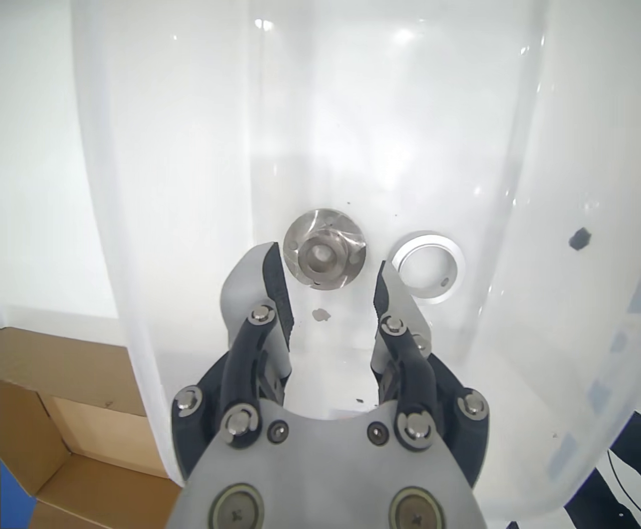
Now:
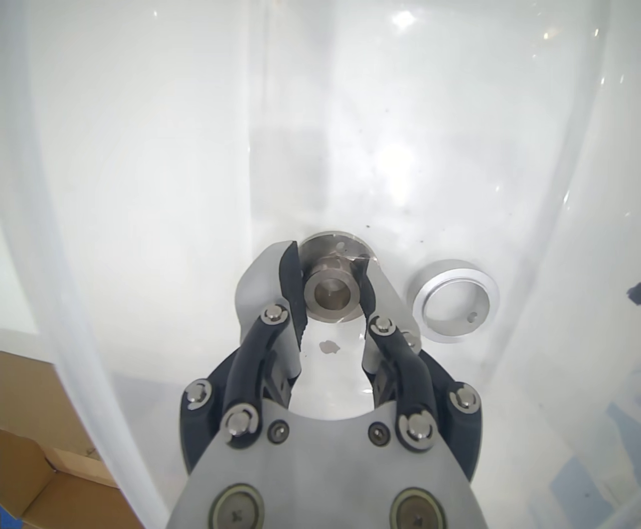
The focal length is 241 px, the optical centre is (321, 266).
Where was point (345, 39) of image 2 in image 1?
[323, 55]
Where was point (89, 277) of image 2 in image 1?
[118, 258]
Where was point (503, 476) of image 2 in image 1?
[498, 453]
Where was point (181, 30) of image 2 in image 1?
[197, 53]
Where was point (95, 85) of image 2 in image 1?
[130, 97]
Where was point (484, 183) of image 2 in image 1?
[443, 163]
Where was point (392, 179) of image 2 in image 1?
[366, 164]
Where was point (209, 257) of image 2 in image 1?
[218, 235]
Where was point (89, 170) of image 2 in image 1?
[123, 166]
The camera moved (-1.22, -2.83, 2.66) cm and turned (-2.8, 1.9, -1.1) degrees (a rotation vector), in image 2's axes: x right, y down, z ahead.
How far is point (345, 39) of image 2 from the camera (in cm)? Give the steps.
Same point in image 1: (323, 55)
Lens distortion: too large to triangulate
Depth: about 10.8 cm
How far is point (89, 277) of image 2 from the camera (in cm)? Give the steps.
Same point in image 1: (118, 258)
Lens distortion: too large to triangulate
Depth: about 16.5 cm
